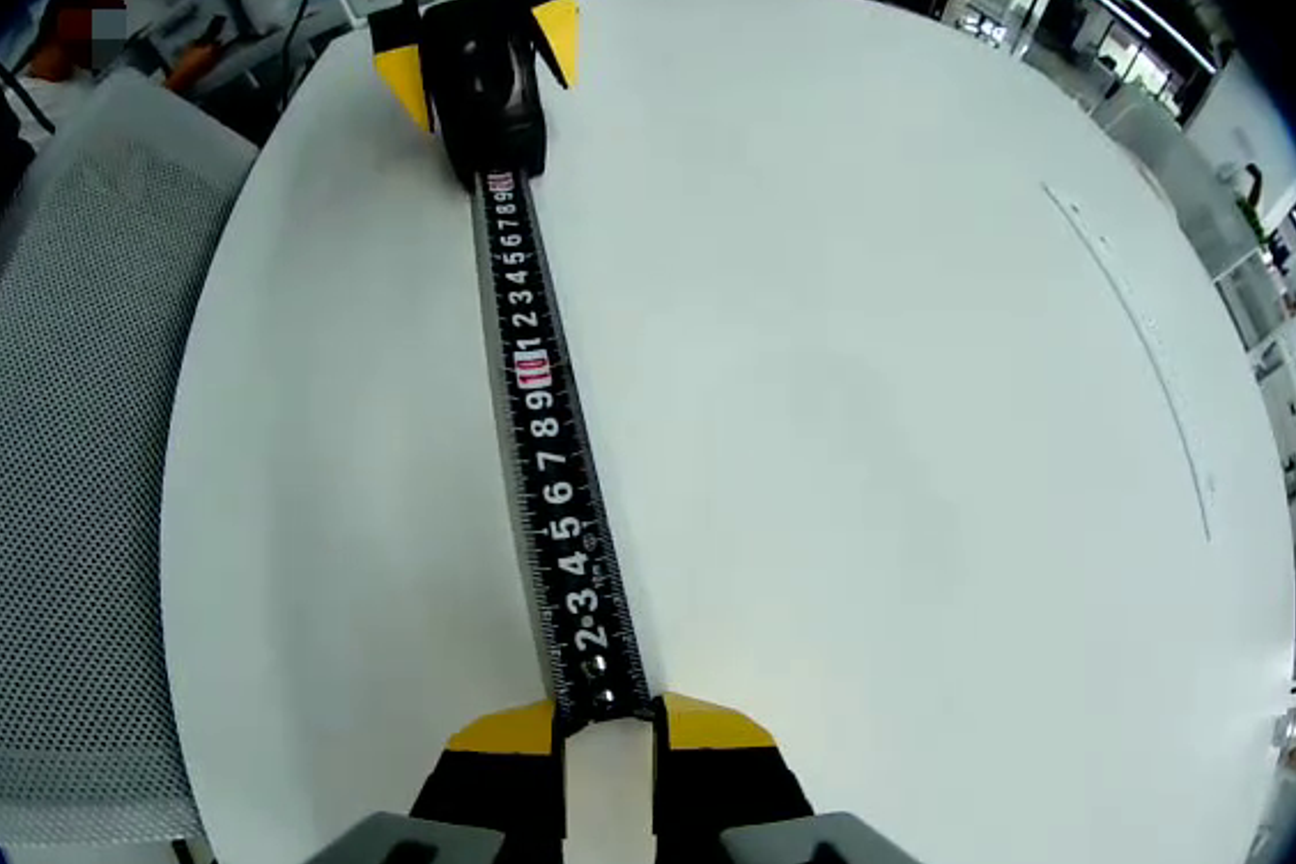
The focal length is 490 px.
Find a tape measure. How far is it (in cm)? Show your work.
Position in the image: (564, 531)
Opposite edges: (506, 458), (587, 439)
Size in the image = sqrt((587 - 506)^2 + (458 - 439)^2) = 83 px
Actual size ≈ 2.3 cm
Distance = focal length * actual size / size in the image = 490 * 2.3 / 83 = 13.6 cm
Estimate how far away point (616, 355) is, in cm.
16.1
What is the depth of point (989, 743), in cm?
11.7
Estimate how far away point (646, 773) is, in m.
0.122
